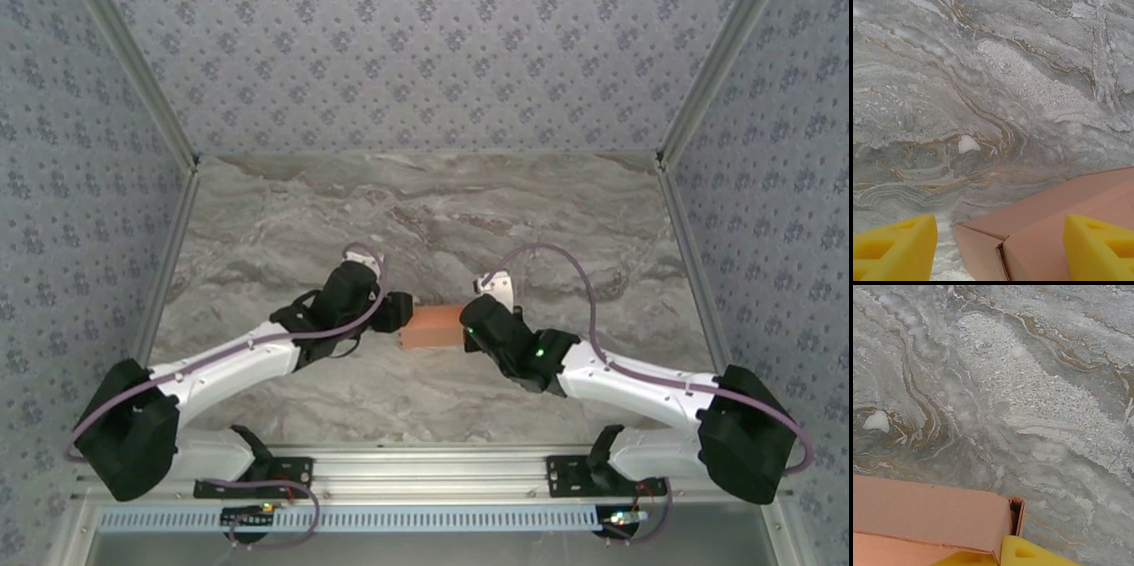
Question: Let me know the depth of the paper box near (856, 517).
Answer: about 8.0 centimeters

Question: Need depth of pixel (1096, 369) from the camera.
Answer: about 25.2 centimeters

Question: how far away is pixel (895, 353) from the camera in this shot
Answer: about 27.7 centimeters

Question: distance from camera to pixel (855, 427)?
Answer: about 24.7 centimeters

Question: distance from camera to pixel (865, 295)?
Answer: about 31.4 centimeters

